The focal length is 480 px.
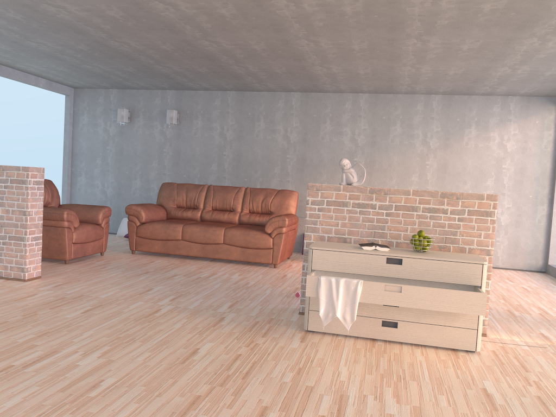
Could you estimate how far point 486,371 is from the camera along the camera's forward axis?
9.41 ft

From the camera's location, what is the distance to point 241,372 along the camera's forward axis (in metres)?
2.63

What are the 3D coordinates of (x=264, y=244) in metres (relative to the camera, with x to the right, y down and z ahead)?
(-0.16, 0.43, 5.88)

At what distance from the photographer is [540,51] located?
4.67 meters

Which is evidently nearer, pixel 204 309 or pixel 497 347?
pixel 497 347

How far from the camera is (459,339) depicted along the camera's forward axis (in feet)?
10.4

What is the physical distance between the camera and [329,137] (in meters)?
7.41

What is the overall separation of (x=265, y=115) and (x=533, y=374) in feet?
18.5

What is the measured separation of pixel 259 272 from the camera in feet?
18.2

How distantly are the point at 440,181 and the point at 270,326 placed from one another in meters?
4.50

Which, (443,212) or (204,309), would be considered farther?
(204,309)

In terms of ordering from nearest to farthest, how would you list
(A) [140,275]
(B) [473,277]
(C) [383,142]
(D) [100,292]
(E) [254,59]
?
1. (B) [473,277]
2. (D) [100,292]
3. (A) [140,275]
4. (E) [254,59]
5. (C) [383,142]

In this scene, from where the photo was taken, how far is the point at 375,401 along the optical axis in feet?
7.78

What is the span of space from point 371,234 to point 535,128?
4.41m

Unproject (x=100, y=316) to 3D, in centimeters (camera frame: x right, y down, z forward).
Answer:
(-129, 78, 351)

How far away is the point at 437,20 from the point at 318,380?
3066 millimetres

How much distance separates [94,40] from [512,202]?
5850 mm

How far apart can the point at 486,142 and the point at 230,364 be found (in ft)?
18.4

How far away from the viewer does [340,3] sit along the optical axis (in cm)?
376

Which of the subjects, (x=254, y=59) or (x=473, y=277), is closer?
(x=473, y=277)

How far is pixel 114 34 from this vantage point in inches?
195

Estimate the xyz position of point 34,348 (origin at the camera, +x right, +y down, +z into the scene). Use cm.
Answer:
(-142, 81, 280)

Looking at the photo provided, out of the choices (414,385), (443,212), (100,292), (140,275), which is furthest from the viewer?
(140,275)
